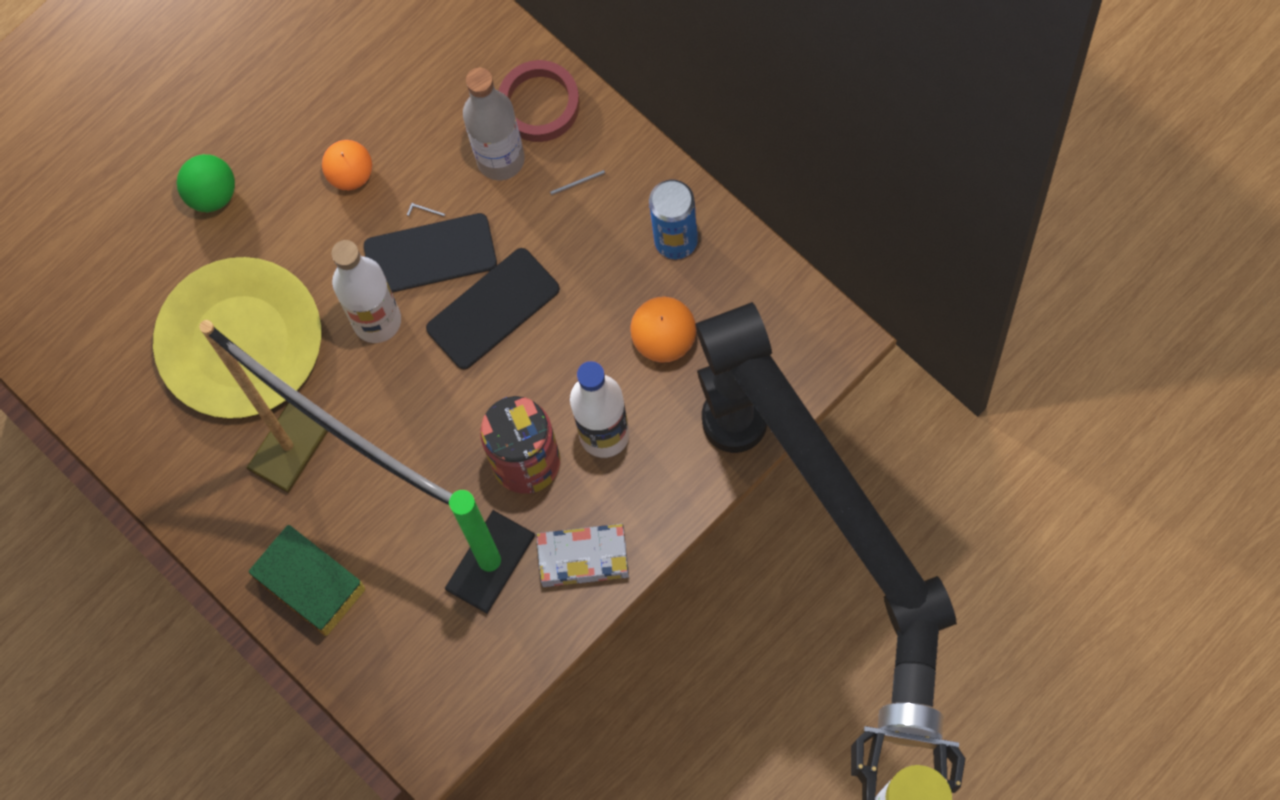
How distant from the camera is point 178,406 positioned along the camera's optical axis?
295.3 cm

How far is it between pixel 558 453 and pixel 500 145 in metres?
0.38

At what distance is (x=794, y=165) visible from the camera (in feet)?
11.63

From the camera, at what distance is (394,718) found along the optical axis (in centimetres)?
282.7

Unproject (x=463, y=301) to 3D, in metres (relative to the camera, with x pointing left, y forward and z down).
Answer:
(0.213, 2.965, -0.119)

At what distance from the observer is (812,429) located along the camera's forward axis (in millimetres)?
2625

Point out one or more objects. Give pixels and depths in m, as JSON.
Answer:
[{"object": "phone", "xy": [433, 252], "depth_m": 2.985}]

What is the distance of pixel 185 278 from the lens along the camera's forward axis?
2.98 meters

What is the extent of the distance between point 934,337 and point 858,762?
1121 millimetres

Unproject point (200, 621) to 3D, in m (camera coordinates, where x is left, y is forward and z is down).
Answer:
(0.674, 3.759, 0.340)

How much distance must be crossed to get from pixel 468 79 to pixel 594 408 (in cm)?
40.8

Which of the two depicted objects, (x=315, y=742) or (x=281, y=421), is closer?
(x=281, y=421)

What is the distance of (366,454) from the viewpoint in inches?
103.67

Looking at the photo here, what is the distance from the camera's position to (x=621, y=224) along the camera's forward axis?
299.2cm

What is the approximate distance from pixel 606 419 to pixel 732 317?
0.888 ft

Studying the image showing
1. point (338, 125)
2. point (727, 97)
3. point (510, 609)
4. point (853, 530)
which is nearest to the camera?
point (853, 530)

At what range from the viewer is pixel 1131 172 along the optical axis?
3896mm

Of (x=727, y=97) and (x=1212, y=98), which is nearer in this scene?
(x=727, y=97)
